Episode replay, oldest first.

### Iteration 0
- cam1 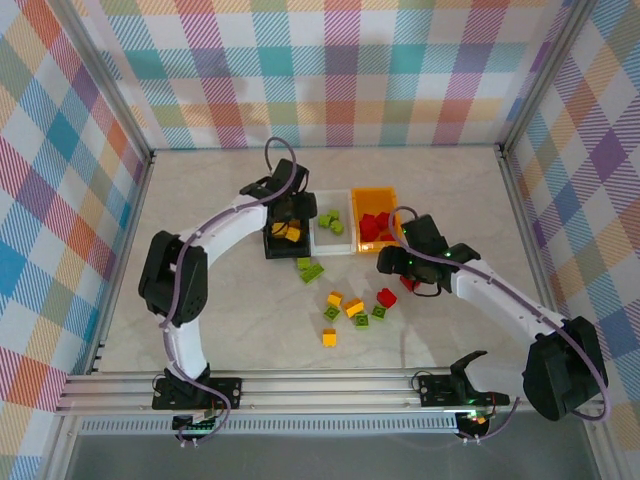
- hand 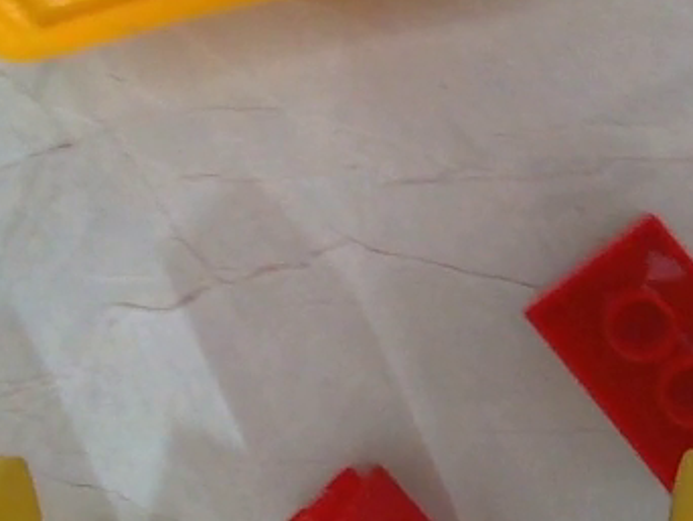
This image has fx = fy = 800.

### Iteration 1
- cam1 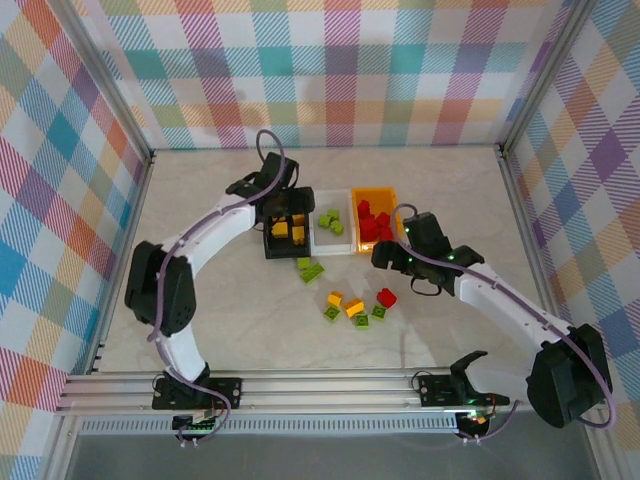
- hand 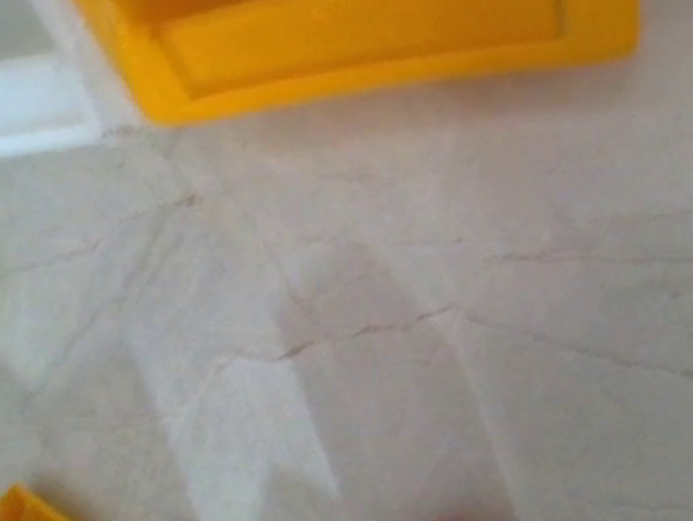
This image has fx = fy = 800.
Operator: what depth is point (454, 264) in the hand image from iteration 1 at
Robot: That's 8.2 inches.
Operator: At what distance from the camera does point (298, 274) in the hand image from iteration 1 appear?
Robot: It's about 8.8 inches away.
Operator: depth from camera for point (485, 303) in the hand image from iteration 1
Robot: Approximately 8.1 inches.
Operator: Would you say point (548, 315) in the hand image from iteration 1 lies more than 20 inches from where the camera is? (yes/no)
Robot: no
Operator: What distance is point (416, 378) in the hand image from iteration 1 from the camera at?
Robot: It's roughly 8.3 inches from the lens.
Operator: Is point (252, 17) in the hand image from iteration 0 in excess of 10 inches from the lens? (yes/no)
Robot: no
